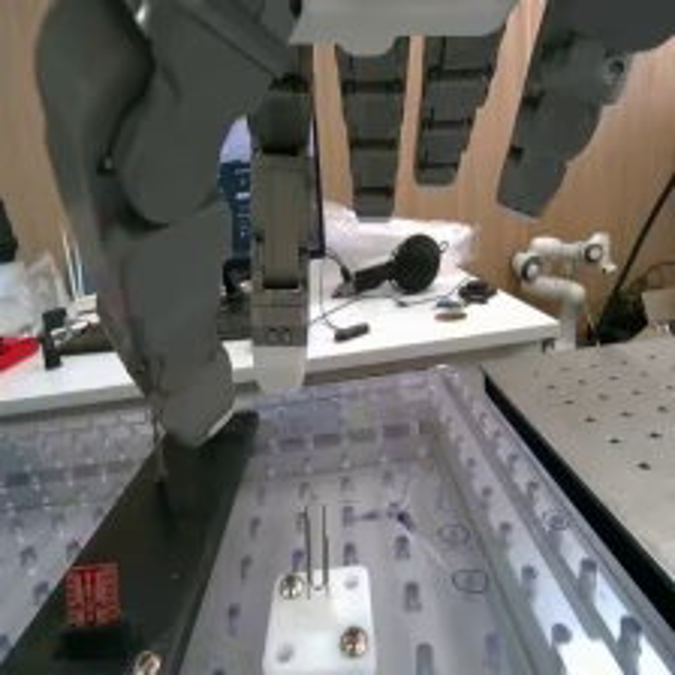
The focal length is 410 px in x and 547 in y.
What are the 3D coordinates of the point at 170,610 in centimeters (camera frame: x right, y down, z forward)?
(-7.0, 8.4, 16.7)

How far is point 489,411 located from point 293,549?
16.3cm

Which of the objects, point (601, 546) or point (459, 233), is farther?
point (459, 233)

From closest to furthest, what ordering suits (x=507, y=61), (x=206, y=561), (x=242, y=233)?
(x=206, y=561) → (x=242, y=233) → (x=507, y=61)

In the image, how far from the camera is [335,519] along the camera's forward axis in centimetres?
21.5

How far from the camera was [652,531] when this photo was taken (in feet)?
0.60

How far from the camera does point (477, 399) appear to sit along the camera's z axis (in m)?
0.31

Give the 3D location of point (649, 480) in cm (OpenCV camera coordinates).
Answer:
(15.9, 5.6, 21.2)

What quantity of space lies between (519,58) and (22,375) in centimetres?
253.6

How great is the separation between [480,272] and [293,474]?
244.2 centimetres

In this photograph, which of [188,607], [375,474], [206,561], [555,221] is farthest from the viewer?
[555,221]

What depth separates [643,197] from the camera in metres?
2.56

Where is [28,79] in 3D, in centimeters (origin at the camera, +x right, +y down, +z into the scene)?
(-191.2, -118.0, 250.3)

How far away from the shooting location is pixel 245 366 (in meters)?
0.66

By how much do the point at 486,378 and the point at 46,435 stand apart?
0.38 meters

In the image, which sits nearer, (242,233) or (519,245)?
(242,233)

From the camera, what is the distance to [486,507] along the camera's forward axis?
209 mm

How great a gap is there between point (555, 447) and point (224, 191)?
88.4 centimetres

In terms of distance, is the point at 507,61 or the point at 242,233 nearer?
the point at 242,233

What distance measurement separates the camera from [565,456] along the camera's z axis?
0.24m

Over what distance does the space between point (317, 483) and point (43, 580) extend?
0.14 m

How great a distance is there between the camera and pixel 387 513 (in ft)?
0.70

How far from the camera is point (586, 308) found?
8.512 ft
